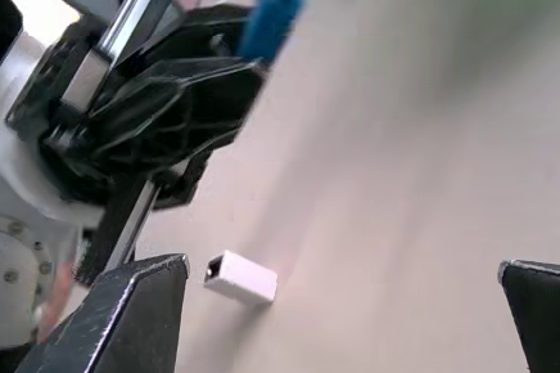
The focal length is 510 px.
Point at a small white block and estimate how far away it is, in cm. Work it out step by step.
Location: (234, 275)
Opposite edges: (207, 265), (274, 294)
Size in pixels = sqrt((274 - 207)^2 + (294 - 265)^2) = 73 px
Real size: about 3.9 cm
Depth = focal length * real size / size in pixels = 510 * 3.9 / 73 = 27.2 cm
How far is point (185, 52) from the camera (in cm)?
13.8
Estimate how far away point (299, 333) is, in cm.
24.4
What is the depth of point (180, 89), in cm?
12.2
